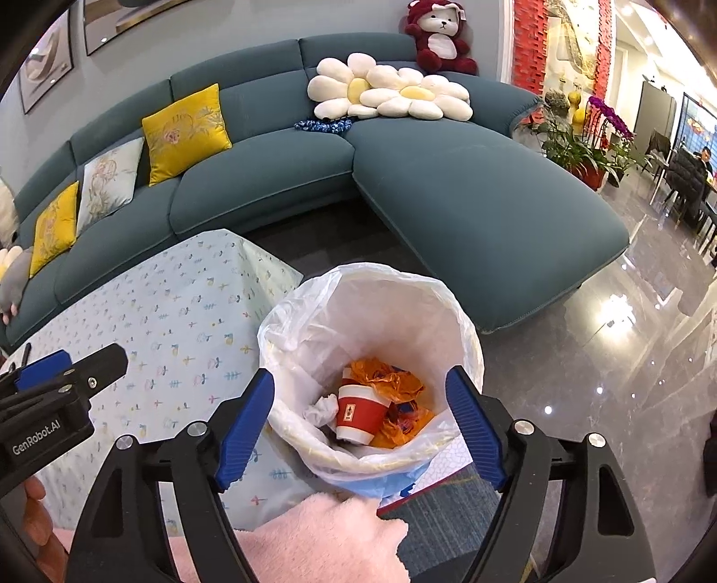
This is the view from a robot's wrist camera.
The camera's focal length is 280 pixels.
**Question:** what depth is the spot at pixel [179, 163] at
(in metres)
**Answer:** 0.917 metres

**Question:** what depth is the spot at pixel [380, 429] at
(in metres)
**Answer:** 0.392 metres

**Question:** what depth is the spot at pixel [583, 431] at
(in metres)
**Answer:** 0.579 metres

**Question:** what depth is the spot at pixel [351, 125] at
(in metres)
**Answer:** 1.010 metres

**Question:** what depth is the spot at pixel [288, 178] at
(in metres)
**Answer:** 0.856 metres

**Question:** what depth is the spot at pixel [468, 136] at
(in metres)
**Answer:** 0.838 metres

